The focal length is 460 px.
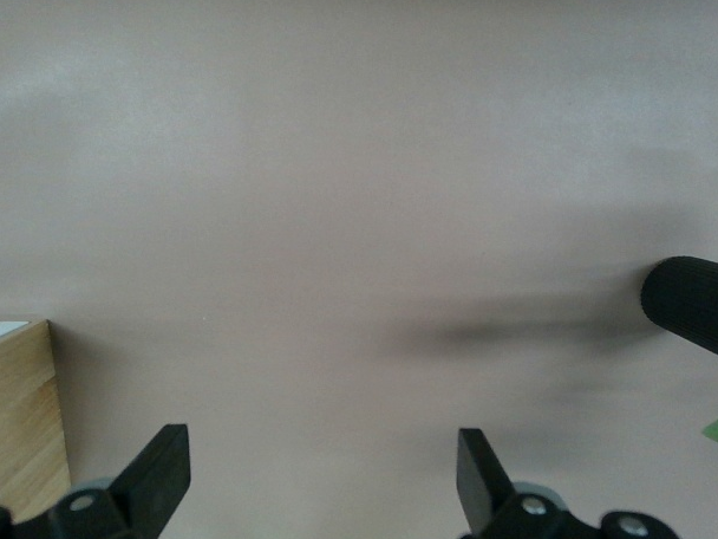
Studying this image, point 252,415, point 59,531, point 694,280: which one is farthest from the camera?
point 252,415

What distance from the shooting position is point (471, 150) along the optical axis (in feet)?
1.777

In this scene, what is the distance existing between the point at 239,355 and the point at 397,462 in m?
0.263

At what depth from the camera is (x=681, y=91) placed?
53.7 cm

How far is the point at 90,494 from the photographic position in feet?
0.497

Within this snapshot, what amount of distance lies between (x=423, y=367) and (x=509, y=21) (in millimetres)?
425

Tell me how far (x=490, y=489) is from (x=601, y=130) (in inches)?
21.51

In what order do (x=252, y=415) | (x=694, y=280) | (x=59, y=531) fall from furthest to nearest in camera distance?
(x=252, y=415)
(x=694, y=280)
(x=59, y=531)

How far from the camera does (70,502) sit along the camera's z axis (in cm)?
14.5

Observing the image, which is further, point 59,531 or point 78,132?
point 78,132

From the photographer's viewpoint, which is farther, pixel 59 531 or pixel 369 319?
pixel 369 319

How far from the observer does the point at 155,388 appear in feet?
1.938

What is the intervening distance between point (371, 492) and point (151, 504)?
577 millimetres

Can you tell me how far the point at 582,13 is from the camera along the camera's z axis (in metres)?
0.514

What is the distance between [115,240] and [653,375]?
72.0 cm

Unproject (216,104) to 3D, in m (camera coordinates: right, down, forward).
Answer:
(-0.163, -0.188, 0.519)

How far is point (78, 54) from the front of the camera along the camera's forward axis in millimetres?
502

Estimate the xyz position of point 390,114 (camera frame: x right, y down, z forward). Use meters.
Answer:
(0.036, -0.180, 0.529)

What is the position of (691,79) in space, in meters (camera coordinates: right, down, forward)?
(0.391, -0.223, 0.534)

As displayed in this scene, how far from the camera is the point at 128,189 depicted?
536 mm

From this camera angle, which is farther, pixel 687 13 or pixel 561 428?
pixel 561 428

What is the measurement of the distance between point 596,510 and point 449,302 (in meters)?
0.392

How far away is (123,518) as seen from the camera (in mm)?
110
